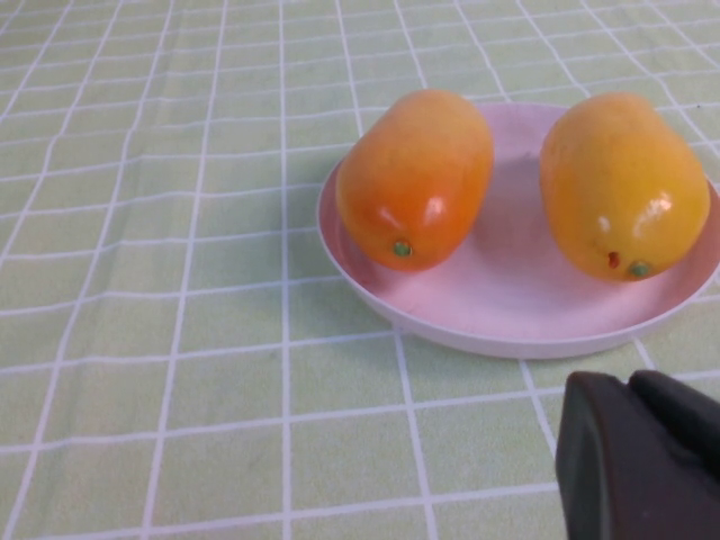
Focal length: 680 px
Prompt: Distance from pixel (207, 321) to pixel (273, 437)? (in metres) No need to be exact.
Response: approx. 0.07 metres

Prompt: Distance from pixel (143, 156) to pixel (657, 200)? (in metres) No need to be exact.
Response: approx. 0.29 metres

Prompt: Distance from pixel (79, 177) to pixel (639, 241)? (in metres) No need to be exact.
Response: approx. 0.31 metres

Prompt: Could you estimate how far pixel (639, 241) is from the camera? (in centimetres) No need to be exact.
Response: approx. 26 centimetres

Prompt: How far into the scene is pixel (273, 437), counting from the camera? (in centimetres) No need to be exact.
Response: approx. 26 centimetres

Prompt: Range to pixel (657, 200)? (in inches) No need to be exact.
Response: approx. 10 inches

